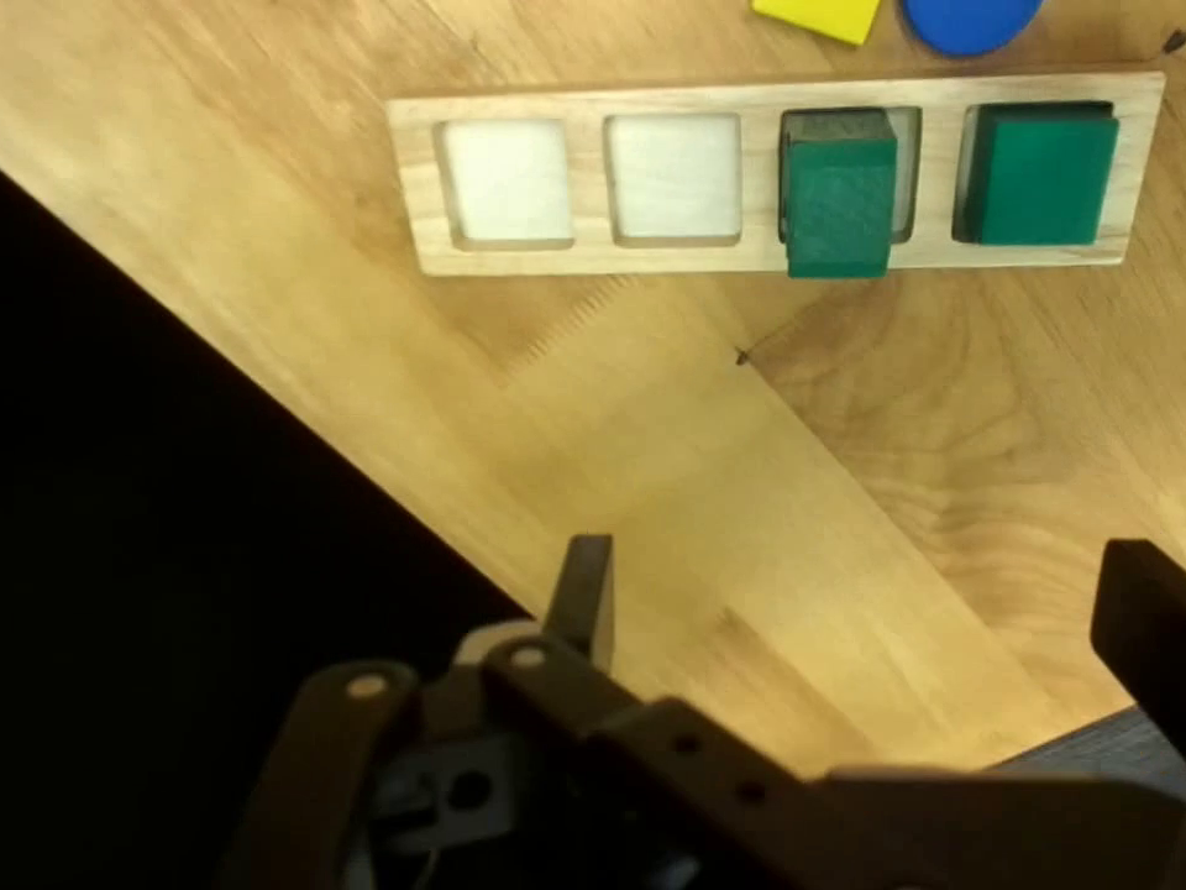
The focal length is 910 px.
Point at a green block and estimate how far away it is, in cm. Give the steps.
Location: (841, 203)
Opposite edges: (838, 111), (838, 277)
Apparent size = 277 - 111 = 166 px
True size: about 4.3 cm
Depth = focal length * true size / apparent size = 910 * 4.3 / 166 = 23.6 cm
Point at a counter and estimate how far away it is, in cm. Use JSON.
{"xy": [686, 456], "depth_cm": 33.4}
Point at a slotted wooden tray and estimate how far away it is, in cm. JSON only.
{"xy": [591, 187], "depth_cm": 27.0}
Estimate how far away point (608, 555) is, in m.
0.147
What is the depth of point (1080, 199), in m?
0.242
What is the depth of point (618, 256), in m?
0.280
